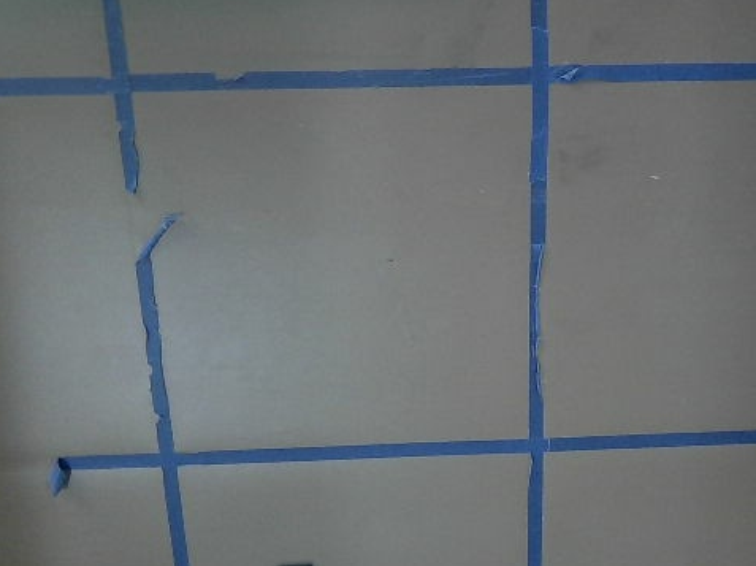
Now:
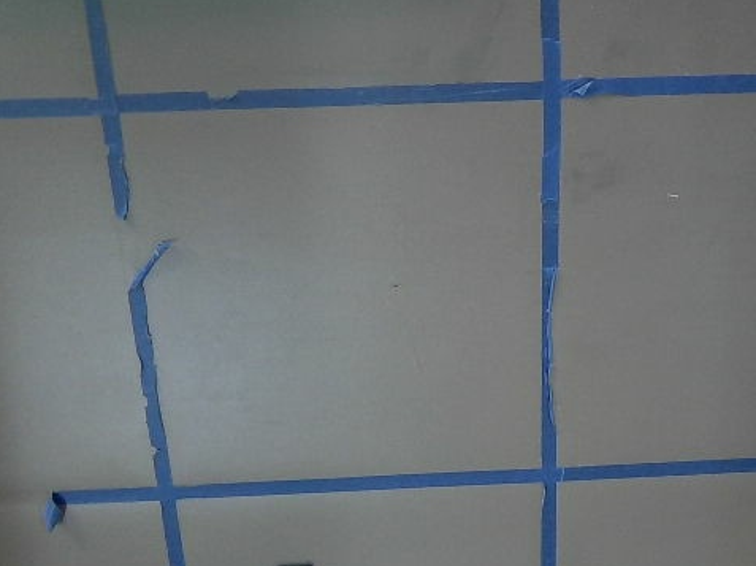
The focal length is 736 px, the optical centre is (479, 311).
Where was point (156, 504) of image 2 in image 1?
[158, 471]
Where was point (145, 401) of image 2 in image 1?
[149, 370]
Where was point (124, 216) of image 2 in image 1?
[133, 190]
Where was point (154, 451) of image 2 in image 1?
[157, 418]
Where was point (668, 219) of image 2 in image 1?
[649, 200]
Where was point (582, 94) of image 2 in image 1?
[569, 80]
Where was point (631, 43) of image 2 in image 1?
[615, 32]
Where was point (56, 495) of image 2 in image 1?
[61, 460]
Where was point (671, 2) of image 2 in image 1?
out of view
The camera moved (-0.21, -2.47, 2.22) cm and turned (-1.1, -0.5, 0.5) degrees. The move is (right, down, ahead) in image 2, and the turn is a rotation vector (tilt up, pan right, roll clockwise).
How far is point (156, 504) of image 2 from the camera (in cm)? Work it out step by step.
Same point in image 1: (158, 471)
Lens distortion: small
With the camera's turn undone = (158, 471) rotated by (1.1, 0.5, -0.5) degrees = (168, 458)
Disparity in y = 458 - 504 = -46 px
Pixels from centre = 458 - 311 = 147 px
Depth = (focal length * move down - pixels from centre * move ahead) / disparity = (736 * (-2.47) - 147 * 2.22) / (-46) = (-1817.92 - 326.34) / (-46) = -2144.26 / (-46) = 46.6 cm
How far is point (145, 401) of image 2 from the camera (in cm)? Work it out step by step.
Same point in image 1: (149, 370)
Lens distortion: small
With the camera's turn undone = (149, 370) rotated by (1.1, 0.5, -0.5) degrees = (158, 358)
Disparity in y = 358 - 401 = -43 px
Pixels from centre = 358 - 311 = 47 px
Depth = (focal length * move down - pixels from centre * move ahead) / disparity = (736 * (-2.47) - 47 * 2.22) / (-43) = (-1817.92 - 104.34) / (-43) = -1922.26 / (-43) = 44.7 cm
